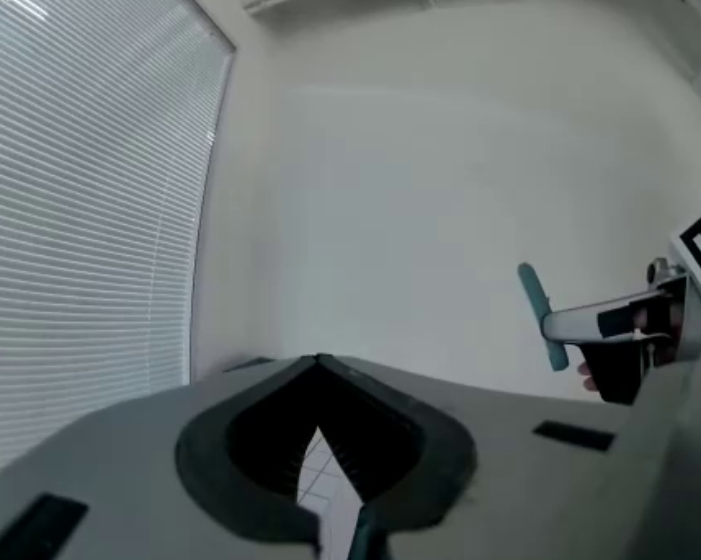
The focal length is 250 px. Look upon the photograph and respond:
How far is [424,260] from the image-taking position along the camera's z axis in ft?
2.87

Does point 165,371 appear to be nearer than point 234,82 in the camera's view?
Yes

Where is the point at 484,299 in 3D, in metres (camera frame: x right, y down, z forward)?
(0.457, 0.075, 0.823)

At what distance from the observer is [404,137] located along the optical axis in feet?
2.94

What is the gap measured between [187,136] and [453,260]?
107.8cm

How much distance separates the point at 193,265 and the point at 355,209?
2.126ft

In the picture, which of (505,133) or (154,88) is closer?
(154,88)

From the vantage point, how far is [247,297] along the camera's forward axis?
1.03 m

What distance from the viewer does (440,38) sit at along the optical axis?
0.85 metres

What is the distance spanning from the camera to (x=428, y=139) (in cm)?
87.2

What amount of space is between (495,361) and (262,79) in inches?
67.32

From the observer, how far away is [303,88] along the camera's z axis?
3.320 ft

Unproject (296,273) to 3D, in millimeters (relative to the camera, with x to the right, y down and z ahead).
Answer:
(-217, -24, 982)

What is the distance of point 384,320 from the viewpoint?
897 millimetres

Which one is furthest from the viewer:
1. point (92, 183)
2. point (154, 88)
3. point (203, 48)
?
point (203, 48)

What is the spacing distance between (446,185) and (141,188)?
105.4 centimetres

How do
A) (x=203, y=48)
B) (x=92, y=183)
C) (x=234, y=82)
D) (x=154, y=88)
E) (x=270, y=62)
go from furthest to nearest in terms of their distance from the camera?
(x=270, y=62)
(x=234, y=82)
(x=203, y=48)
(x=154, y=88)
(x=92, y=183)

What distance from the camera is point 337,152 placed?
0.96 metres

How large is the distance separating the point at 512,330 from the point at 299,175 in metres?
1.02

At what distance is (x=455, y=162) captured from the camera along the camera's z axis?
85.1 centimetres

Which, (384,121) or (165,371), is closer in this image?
(165,371)

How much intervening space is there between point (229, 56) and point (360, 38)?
0.70m

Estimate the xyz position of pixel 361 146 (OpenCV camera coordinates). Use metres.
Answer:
(0.061, -0.554, 0.935)
